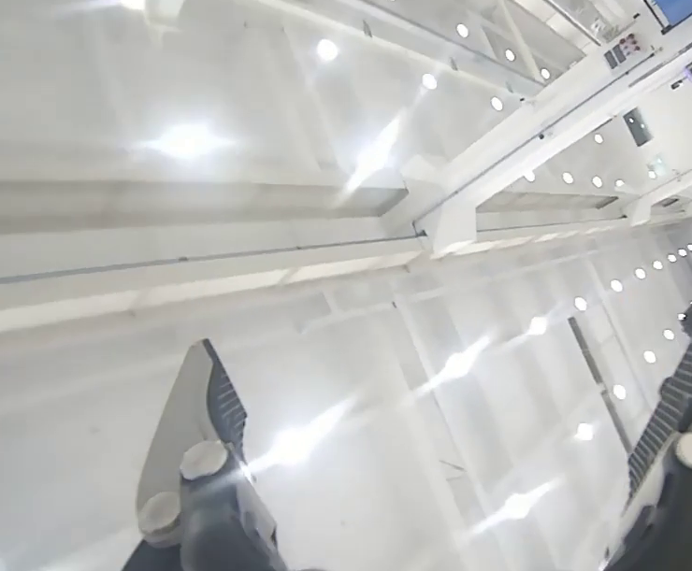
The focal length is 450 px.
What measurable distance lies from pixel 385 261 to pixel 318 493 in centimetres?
222.7

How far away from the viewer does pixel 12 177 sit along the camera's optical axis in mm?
3318

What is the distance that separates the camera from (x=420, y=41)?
5525 mm

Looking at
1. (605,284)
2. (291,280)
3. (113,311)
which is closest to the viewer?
(113,311)

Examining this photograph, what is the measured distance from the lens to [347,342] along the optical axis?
13.614 ft

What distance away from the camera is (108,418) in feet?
10.242

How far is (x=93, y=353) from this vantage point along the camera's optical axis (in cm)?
324.3

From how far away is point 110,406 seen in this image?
10.355 ft

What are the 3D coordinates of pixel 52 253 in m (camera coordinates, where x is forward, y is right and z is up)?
(3.448, -2.043, 0.233)

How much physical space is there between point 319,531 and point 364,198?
10.426 feet

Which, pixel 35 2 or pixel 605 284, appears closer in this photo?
pixel 35 2

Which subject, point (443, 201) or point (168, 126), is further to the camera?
point (443, 201)

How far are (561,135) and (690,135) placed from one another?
8.513ft

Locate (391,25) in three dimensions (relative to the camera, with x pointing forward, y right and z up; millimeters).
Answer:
(5290, 577, 3081)

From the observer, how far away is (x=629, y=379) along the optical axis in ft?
17.762

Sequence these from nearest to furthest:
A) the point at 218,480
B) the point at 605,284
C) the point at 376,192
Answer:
the point at 218,480 → the point at 376,192 → the point at 605,284

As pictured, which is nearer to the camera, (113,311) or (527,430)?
(113,311)

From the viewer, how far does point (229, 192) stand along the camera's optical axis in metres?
4.072

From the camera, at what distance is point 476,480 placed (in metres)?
3.968

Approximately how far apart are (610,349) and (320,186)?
4362 millimetres

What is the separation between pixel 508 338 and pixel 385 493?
2.338m

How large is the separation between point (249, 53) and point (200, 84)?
25.05 inches

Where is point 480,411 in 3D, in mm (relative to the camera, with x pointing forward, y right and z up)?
(4348, 1410, -1263)
